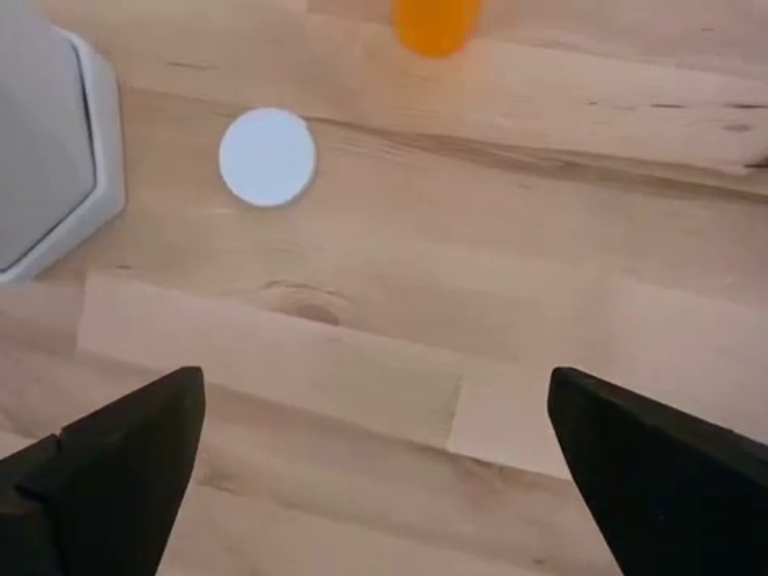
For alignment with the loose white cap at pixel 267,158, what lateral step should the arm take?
42 mm left.
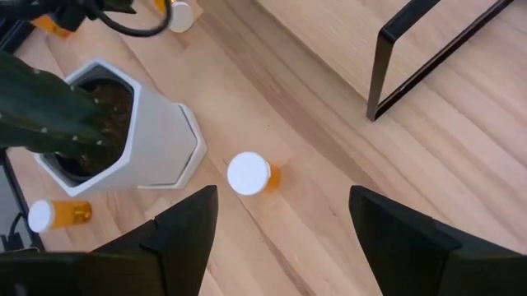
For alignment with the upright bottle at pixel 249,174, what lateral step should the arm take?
22 mm left.
